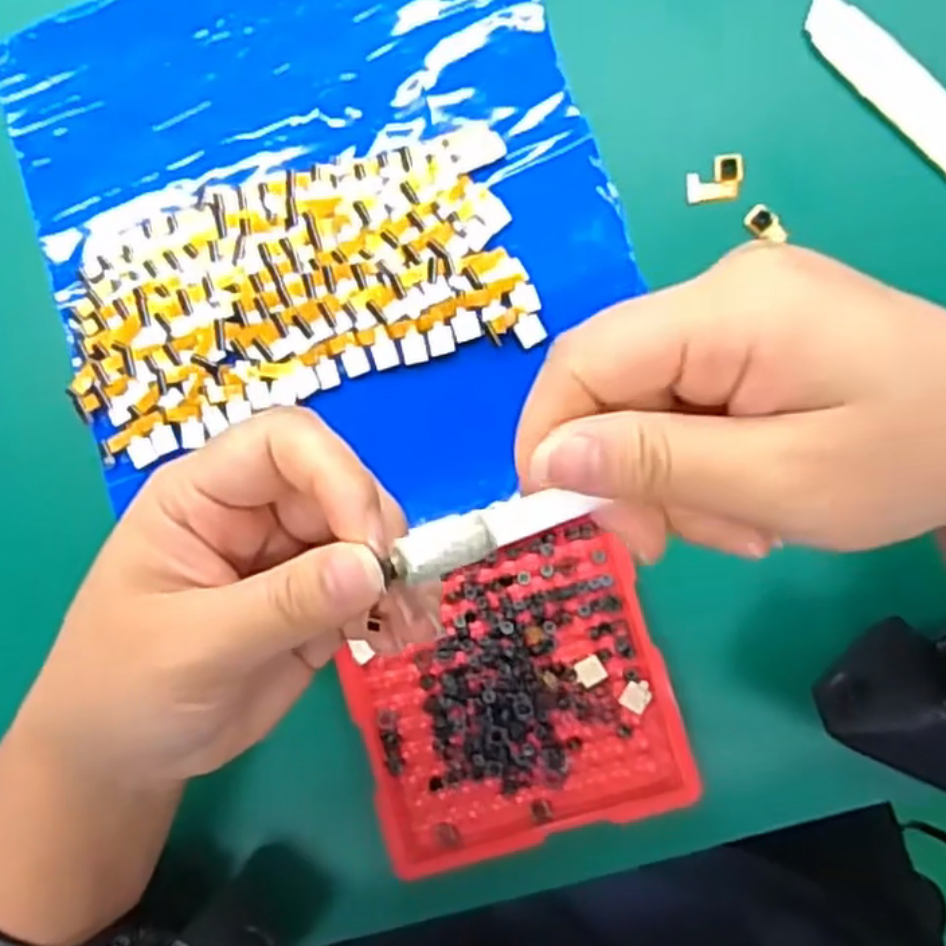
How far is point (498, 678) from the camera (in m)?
0.284
